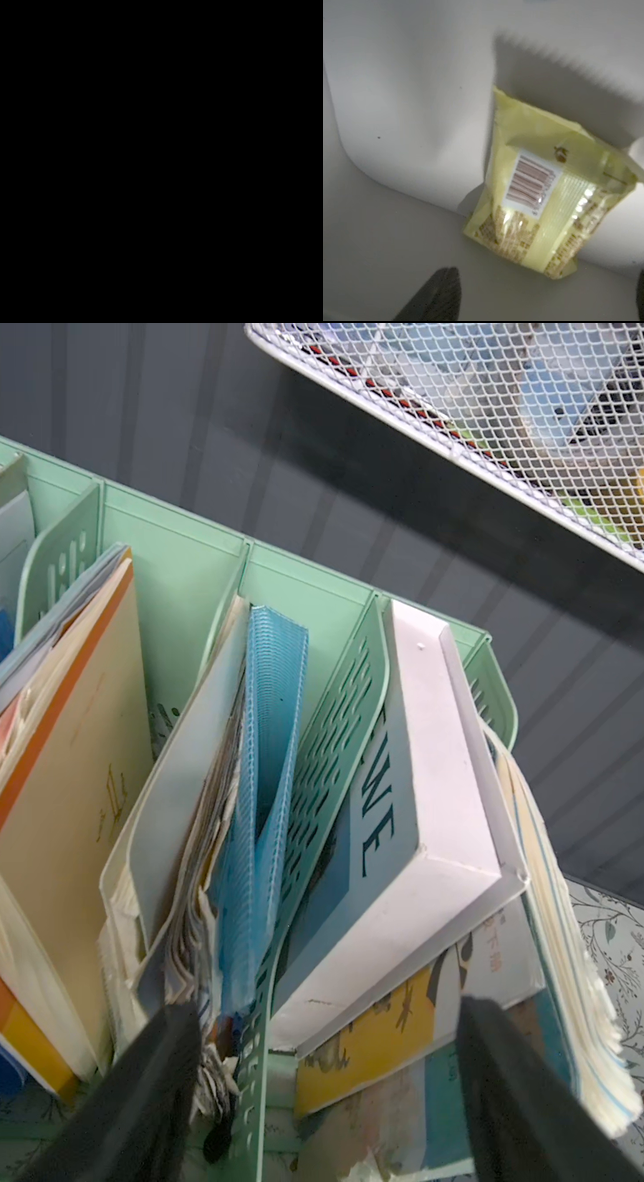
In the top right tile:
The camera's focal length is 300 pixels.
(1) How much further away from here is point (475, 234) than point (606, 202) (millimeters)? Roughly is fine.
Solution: 49
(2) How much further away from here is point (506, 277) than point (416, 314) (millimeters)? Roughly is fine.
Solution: 57
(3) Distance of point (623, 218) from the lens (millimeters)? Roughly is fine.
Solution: 116
